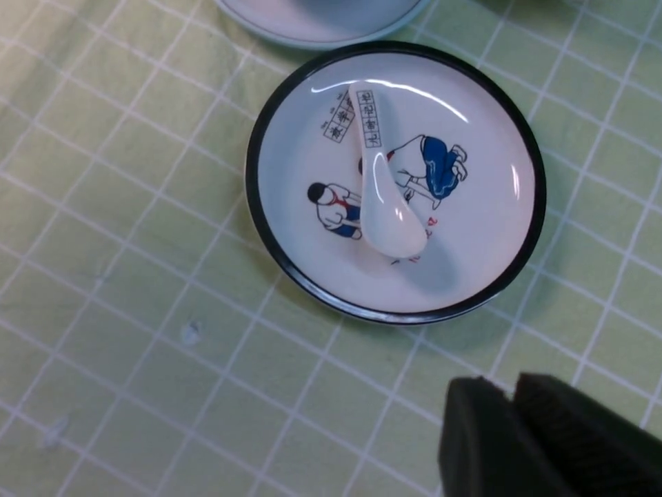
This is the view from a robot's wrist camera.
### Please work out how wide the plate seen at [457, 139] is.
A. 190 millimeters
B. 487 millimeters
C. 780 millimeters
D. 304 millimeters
A

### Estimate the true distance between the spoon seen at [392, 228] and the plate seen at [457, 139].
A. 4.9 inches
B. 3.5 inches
B

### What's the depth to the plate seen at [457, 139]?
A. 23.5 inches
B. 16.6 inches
B

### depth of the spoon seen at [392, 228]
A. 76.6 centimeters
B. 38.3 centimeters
B

